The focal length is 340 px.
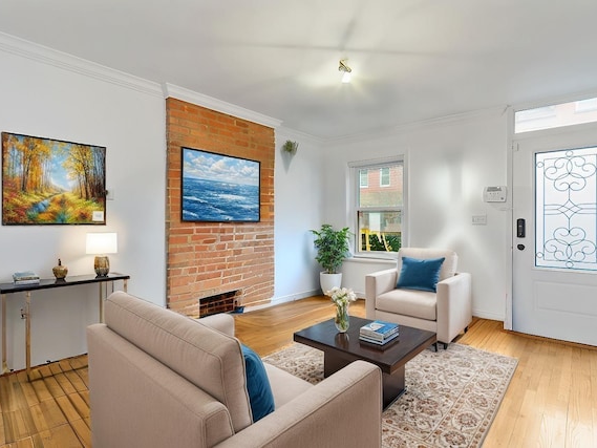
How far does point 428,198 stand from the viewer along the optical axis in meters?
4.44

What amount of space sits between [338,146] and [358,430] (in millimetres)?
4633

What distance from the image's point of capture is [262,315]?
4.16 metres

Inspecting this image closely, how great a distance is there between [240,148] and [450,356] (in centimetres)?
313

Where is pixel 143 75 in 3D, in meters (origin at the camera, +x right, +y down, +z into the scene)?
(-1.44, -1.38, 3.11)

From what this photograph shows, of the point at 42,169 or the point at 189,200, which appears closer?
the point at 42,169

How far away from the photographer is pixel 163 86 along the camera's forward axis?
3351mm

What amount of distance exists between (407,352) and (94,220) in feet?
8.95

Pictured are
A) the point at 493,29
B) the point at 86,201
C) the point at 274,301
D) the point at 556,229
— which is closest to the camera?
the point at 493,29

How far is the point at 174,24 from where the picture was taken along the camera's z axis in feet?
7.59

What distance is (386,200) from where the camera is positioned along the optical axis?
16.4 ft

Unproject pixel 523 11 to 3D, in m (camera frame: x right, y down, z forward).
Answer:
(1.41, -1.34, 2.13)

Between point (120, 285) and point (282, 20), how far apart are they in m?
2.65

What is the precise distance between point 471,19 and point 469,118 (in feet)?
6.82

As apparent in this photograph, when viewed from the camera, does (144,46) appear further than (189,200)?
No

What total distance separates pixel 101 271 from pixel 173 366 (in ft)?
6.91

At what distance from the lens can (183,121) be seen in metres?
3.52

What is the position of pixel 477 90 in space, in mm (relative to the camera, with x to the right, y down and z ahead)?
(1814, -1348, 3430)

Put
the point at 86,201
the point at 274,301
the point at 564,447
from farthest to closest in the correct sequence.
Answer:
the point at 274,301 → the point at 86,201 → the point at 564,447

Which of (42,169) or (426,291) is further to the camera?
(426,291)

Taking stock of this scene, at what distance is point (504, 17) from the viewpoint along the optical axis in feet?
7.23

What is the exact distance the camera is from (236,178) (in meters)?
4.08

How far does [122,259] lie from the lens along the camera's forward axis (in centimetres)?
315
